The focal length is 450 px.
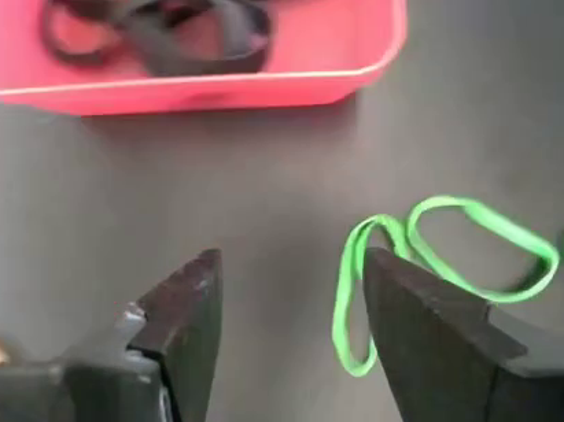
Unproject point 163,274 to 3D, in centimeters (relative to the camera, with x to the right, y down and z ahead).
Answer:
(-6.4, 3.4, 23.7)

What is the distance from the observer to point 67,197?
0.240m

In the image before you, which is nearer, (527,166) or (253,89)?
(253,89)

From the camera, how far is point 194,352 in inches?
3.07

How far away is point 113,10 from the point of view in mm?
212

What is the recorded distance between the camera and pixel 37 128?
24.2cm

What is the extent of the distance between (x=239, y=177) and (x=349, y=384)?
0.394ft

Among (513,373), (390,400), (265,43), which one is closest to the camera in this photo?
(513,373)

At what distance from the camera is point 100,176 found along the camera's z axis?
0.240 metres

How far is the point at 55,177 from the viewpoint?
0.791 ft

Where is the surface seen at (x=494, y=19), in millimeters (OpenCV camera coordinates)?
(110, -100, 238)

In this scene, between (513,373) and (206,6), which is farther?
(206,6)

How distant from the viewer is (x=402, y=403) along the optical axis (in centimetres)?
8.9

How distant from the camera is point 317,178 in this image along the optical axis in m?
0.237

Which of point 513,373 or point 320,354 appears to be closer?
point 513,373

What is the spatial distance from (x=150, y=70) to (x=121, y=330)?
0.179m

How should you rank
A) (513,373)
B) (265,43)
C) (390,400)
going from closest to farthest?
1. (513,373)
2. (265,43)
3. (390,400)

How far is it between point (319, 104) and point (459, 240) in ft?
0.326

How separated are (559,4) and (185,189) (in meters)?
0.216

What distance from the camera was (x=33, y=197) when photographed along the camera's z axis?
241mm

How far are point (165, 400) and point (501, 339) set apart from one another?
49mm

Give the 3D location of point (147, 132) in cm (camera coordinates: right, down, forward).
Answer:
(-7.5, -4.4, 24.1)

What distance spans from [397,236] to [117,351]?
191mm
